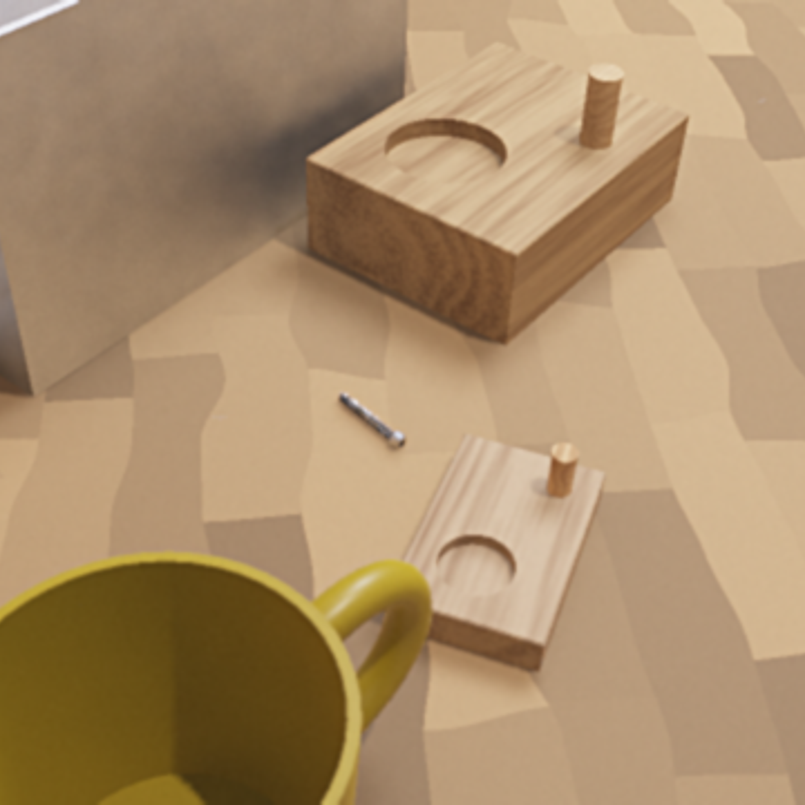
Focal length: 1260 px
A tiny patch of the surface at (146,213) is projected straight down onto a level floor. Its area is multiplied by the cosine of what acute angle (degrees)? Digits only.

90

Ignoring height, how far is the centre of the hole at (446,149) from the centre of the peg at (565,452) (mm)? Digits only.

133

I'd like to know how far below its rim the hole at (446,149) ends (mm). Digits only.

7

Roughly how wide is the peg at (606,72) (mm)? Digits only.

11

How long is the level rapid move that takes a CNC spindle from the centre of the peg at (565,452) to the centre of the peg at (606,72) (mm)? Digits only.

140

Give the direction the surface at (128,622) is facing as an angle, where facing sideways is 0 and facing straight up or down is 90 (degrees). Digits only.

3

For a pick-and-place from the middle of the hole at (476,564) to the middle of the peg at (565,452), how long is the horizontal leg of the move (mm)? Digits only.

35

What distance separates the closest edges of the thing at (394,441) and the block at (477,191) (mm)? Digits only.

52

